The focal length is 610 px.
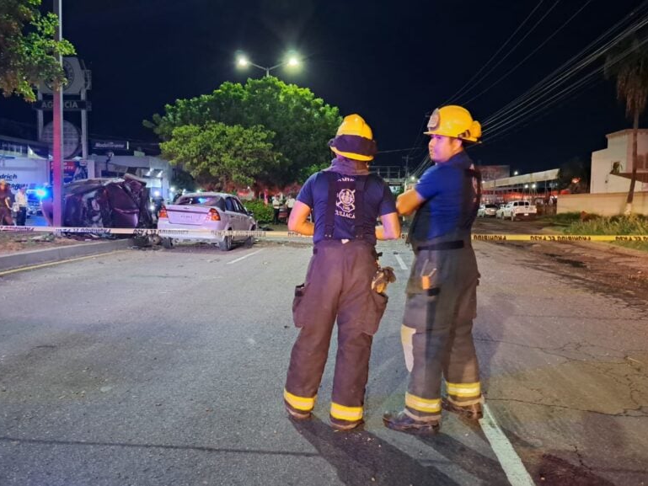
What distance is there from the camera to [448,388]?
441cm

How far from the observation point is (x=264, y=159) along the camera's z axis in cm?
3030

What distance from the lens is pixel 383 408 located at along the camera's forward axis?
4.45 meters

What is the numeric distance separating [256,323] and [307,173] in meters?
30.3

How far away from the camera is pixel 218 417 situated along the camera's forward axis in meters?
4.23

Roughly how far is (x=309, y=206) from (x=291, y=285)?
258 inches

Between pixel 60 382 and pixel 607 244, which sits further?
pixel 607 244

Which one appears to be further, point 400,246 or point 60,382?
point 400,246

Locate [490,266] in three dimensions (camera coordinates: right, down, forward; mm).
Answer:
(3927, 554, 14525)

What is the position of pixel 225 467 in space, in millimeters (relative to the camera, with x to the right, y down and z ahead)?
(-560, 1276, 3474)

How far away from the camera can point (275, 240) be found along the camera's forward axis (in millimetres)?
21616

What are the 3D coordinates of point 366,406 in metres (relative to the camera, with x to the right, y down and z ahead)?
(0.31, 1.19, 4.47)

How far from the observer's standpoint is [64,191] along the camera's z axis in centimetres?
1841

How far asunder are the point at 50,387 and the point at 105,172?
41.1 meters

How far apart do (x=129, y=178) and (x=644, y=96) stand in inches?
980

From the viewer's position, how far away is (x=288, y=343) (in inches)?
250

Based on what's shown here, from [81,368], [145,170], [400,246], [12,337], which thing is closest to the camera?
[81,368]

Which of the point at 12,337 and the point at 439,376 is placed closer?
the point at 439,376

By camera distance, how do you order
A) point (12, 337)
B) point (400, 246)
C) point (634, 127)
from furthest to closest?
point (634, 127) → point (400, 246) → point (12, 337)

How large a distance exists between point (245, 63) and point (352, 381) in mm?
26570

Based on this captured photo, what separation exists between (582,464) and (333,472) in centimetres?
148

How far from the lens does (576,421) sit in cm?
433

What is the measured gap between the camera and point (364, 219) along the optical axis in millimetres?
3909
